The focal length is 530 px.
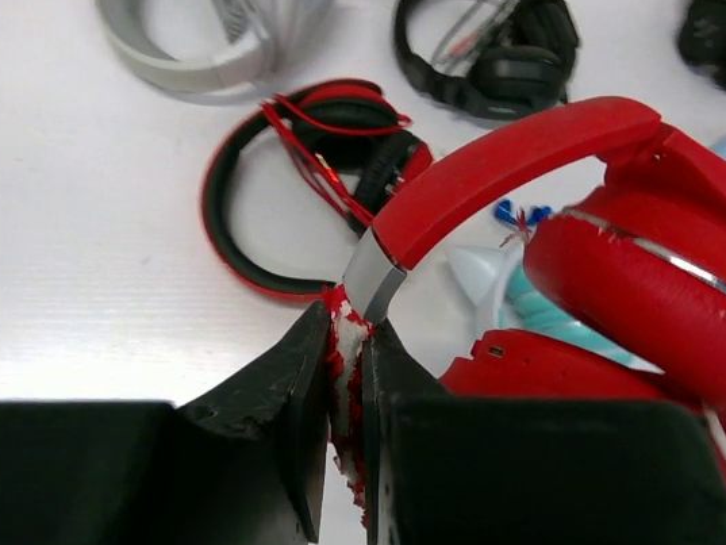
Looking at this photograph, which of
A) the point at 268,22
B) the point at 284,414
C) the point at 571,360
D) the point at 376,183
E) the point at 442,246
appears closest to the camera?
the point at 284,414

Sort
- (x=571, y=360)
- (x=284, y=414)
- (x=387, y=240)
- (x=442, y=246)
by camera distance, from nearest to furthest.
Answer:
(x=284, y=414), (x=387, y=240), (x=571, y=360), (x=442, y=246)

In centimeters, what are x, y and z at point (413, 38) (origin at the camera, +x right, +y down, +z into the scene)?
(4.9, -23.0, 51.5)

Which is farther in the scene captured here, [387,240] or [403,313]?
[403,313]

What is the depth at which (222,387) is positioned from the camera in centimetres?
8.8

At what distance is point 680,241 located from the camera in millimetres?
119

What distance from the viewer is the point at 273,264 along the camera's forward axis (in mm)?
427

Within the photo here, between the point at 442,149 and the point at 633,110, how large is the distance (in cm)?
38.4

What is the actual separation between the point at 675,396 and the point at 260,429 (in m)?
0.110

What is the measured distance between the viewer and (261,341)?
1.341ft

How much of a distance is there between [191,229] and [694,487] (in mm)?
424

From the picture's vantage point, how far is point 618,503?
3.1cm

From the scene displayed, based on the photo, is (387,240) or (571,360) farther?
(571,360)

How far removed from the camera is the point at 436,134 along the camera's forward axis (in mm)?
492

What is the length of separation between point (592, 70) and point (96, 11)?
1.566 ft

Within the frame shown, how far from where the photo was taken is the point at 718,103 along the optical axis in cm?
57.6

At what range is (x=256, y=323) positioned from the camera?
412mm

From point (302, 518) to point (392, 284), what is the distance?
4.9 cm

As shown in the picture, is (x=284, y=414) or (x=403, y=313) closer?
(x=284, y=414)

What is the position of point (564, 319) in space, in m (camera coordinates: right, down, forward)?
(0.148, 0.035, 0.388)

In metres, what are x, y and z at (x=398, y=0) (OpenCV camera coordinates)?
(0.033, -0.255, 0.489)

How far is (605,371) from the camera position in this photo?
0.444 ft

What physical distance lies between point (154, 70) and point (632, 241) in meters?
0.402
